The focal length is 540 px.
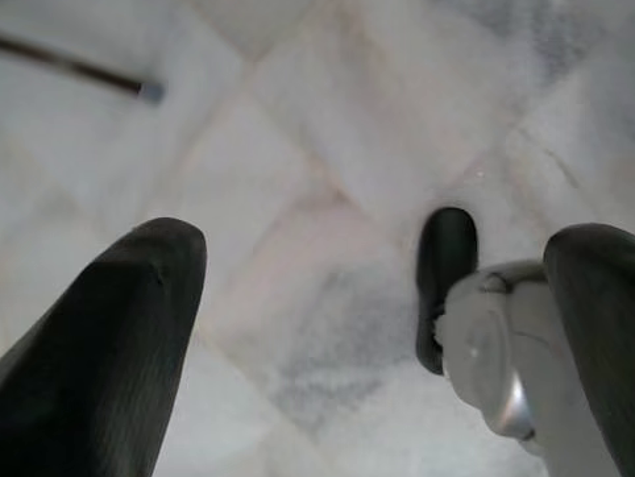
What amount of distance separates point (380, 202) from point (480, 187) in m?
0.120

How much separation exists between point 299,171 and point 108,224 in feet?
0.830

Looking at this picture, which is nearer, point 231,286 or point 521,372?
point 521,372

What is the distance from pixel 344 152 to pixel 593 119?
0.295m

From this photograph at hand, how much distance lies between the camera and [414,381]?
64.7 centimetres

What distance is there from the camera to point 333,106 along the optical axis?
634 millimetres

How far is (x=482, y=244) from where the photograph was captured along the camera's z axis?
2.044ft

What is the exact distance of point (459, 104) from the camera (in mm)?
615

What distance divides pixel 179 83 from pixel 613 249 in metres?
0.643

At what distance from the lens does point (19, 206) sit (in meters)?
0.698

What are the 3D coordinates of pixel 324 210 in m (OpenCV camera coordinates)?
(0.009, -0.035, 0.643)

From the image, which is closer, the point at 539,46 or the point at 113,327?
the point at 113,327

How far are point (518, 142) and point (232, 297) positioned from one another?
0.393 metres

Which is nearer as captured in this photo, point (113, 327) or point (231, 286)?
point (113, 327)

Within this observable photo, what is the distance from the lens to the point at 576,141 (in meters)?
0.601

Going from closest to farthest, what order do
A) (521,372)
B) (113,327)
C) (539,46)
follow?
(113,327) < (521,372) < (539,46)

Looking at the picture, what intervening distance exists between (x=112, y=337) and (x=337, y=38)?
620 millimetres

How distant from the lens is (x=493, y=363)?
29.2 cm

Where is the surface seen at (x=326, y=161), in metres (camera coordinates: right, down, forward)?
(0.011, -0.094, 0.639)

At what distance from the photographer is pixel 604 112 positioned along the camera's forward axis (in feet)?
1.950

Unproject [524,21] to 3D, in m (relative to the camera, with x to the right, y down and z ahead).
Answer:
(0.245, -0.256, 0.598)

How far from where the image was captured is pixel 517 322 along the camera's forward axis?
27.2 centimetres

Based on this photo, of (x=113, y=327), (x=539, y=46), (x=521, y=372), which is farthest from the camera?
(x=539, y=46)
